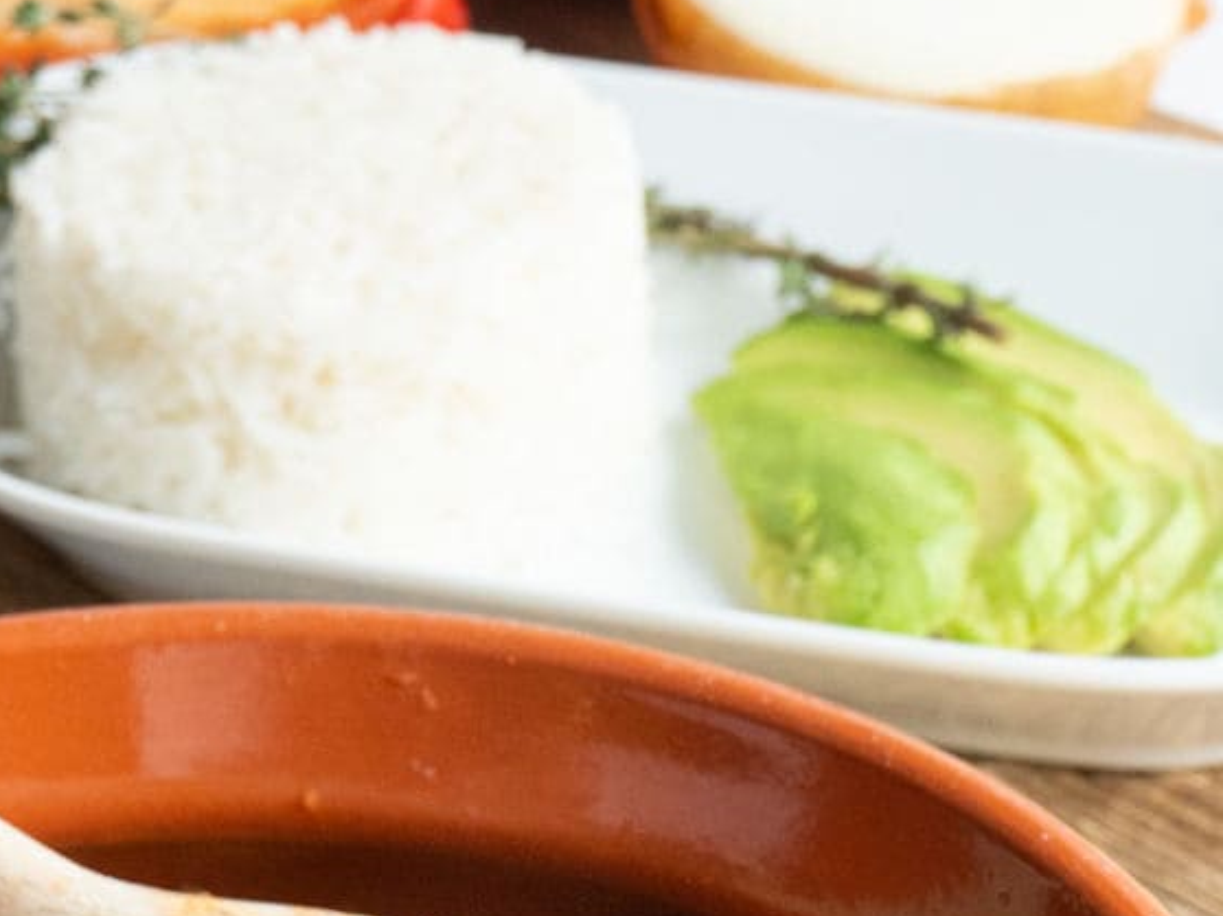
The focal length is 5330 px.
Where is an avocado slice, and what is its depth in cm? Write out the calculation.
Pixel: (895, 485)
Opposite edges: (722, 375), (1083, 584)
Size in pixels = √((1083 − 722)² + (584 − 375)²) = 417 px
Real size ≈ 5.2 cm
Depth = focal length × real size / size in pixels = 5330 × 5.2 / 417 = 66.5 cm
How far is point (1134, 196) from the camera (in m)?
0.725
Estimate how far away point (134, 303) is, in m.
0.676
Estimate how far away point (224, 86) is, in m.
0.719
